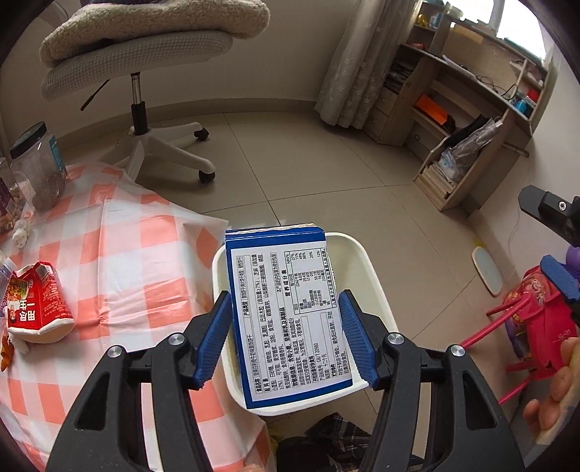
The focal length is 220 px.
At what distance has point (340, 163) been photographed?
3.249ft

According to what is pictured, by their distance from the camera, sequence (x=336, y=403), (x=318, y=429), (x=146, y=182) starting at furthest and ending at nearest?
(x=146, y=182), (x=336, y=403), (x=318, y=429)

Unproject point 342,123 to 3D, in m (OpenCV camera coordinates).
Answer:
(0.338, -0.688, 1.160)

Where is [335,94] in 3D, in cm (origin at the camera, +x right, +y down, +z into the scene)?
(27.1, -79.3, 101.2)

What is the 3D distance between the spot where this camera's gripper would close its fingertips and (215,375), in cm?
15.0

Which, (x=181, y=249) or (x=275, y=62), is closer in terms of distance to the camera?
(x=181, y=249)

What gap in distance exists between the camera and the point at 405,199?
94.9cm

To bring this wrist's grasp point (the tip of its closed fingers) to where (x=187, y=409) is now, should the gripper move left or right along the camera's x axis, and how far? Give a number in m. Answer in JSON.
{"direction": "left", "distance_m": 0.027}

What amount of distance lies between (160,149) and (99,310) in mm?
607

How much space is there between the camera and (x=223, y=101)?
3.436 ft

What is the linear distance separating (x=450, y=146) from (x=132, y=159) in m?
1.385

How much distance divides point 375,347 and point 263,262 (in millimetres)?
68

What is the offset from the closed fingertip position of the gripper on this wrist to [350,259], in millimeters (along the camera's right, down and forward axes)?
(105, -5, 218)

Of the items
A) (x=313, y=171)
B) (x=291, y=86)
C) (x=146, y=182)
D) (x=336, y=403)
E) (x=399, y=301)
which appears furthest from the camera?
(x=291, y=86)

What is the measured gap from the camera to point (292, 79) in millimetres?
1080

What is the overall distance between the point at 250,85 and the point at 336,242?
45.29 inches

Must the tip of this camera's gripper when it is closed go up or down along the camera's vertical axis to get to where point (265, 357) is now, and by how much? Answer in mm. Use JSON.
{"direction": "down", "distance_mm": 22}

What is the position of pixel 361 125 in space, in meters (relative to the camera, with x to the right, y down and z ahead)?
(0.474, -0.713, 1.203)

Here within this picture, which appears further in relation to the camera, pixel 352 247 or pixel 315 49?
pixel 315 49

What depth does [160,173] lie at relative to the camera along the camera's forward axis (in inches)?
27.88

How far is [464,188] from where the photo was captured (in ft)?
2.901

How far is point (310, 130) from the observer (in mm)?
1147

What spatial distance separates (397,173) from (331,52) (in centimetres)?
84.4

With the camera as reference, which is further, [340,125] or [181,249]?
[340,125]

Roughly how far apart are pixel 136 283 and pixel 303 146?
3.188 ft

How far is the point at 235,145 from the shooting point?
2.969 ft

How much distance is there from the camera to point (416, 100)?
1038 mm
